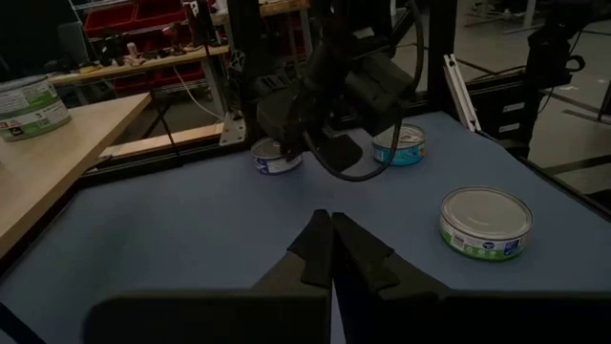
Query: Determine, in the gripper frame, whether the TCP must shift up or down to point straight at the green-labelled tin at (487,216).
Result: Down
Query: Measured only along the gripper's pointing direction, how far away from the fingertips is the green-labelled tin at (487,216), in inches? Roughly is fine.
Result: 7 in
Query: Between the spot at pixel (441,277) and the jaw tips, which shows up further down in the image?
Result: The spot at pixel (441,277)
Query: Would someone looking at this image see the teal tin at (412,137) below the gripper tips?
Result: No
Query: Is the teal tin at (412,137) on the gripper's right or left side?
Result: Right
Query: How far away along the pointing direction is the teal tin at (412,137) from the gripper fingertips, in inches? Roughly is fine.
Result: 15 in
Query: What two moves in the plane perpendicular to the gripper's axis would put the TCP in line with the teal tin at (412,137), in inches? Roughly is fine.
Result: 6 in to the right / 2 in down
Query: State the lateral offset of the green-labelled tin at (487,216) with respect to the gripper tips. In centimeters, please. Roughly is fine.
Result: 17 cm to the right
